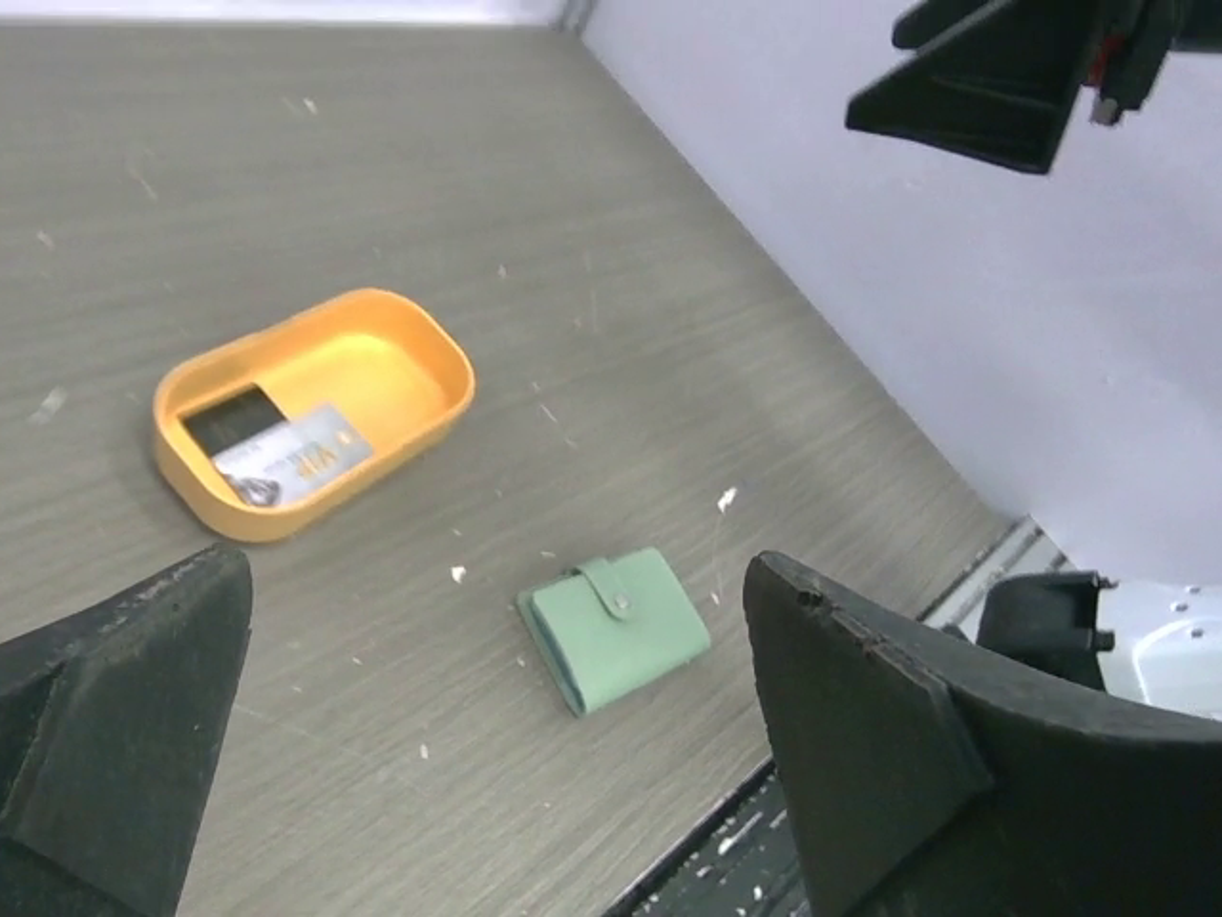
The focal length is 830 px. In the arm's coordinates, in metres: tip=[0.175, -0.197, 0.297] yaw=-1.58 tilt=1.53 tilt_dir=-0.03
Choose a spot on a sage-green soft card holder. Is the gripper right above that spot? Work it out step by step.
Sage-green soft card holder: at (613, 621)
Where the gripper would land: (245, 868)
Gap right in the picture ≈ 0.182 m
Gap up in the picture ≈ 0.143 m
Picture right, in the arm's axes = (cos(yaw), sin(yaw)) = (cos(-1.58), sin(-1.58)) = (-0.009, -1.000)
Picture up, in the arm's axes = (-sin(yaw), cos(yaw)) = (1.000, -0.009)
Move = gap right · picture right + gap up · picture up = 0.182 · (-0.009, -1.000) + 0.143 · (1.000, -0.009) = (0.141, -0.183) m
Target = tip + move = (0.175, -0.197) + (0.141, -0.183) = (0.316, -0.380) m
Length of the move = √(0.141² + (-0.183)²) = 0.231 m
Lined up (within 0.02 m)? 0.231 ≥ 0.02, so no
